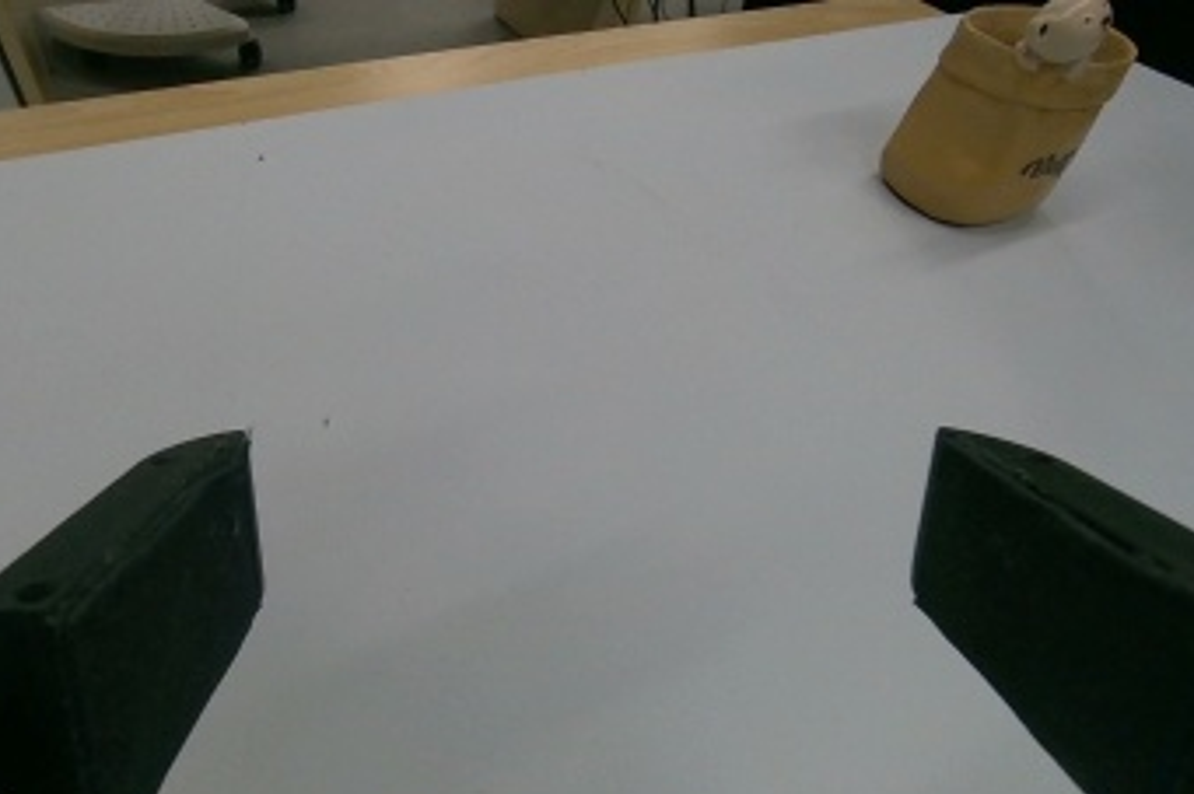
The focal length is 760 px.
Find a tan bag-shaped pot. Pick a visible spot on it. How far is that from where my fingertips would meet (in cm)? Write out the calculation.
Where the fingertips would meet: at (573, 470), depth ≈ 11.4 cm
Tan bag-shaped pot: at (999, 117), depth ≈ 32.9 cm
Ahead = object depth − fingertip depth = 32.9 − 11.4 = 21.5 cm
Right of the fingertips ≈ 20.5 cm
Down from the fingertips ≈ -14.0 cm
Total distance = √(ahead² + right² + down²) = √(21.5² + 20.5² + (-14.0)²) = 32.8 cm
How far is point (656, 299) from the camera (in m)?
0.31
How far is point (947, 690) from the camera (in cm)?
20.3
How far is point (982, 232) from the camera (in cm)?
36.5
